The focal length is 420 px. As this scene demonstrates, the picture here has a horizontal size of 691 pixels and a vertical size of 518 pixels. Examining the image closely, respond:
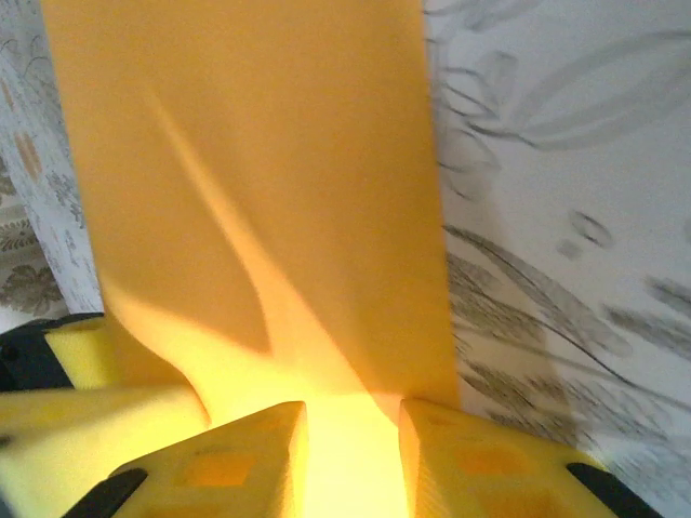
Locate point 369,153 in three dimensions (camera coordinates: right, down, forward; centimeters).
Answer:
(0.4, -1.9, 7.4)

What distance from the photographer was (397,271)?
0.079m

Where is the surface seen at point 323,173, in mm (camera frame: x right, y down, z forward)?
(-4, -17, 83)

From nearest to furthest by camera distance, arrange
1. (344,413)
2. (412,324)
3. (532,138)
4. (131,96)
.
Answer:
1. (532,138)
2. (412,324)
3. (344,413)
4. (131,96)

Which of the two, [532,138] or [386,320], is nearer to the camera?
[532,138]

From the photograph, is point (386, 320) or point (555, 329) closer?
point (555, 329)

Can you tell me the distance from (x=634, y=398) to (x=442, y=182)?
40 mm

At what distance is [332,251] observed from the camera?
89mm

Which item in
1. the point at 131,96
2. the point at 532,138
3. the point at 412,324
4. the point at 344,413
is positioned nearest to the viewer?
the point at 532,138

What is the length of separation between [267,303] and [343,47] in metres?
0.065

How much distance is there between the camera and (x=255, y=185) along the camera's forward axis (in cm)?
10.0

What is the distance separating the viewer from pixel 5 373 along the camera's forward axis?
141mm

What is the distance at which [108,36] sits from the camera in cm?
12.3

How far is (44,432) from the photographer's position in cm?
8.4

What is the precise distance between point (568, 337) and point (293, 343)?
6.6cm

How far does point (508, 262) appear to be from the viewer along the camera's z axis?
6.2 cm

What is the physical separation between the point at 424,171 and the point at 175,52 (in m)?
0.076

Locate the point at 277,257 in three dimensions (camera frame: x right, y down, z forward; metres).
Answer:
(-0.017, 0.000, 0.103)

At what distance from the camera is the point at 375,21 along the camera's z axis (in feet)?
0.208

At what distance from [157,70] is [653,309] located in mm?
121

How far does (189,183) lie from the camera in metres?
0.115

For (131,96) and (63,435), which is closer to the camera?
(63,435)
